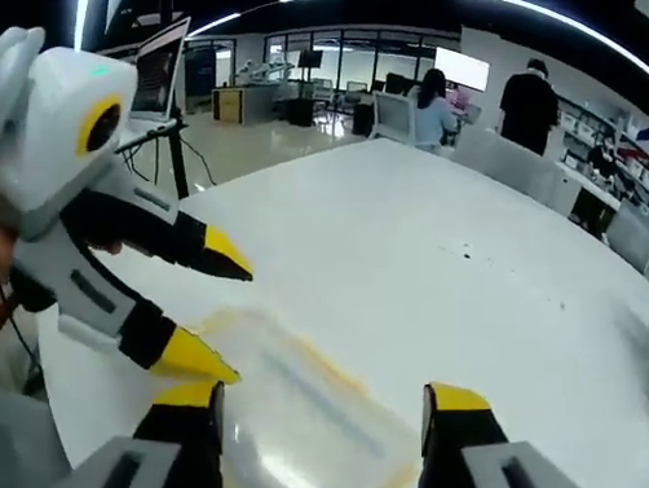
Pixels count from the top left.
### So how far away from us is the point at (460, 75) in this picture, in millimeters?
About 2123 mm

### What's the length of the vector from the point at (488, 333) to the point at (270, 430), in millimeters?
About 278 mm

### So how far away from us is the point at (264, 152) in this picture, in millimeters?
About 3126 mm

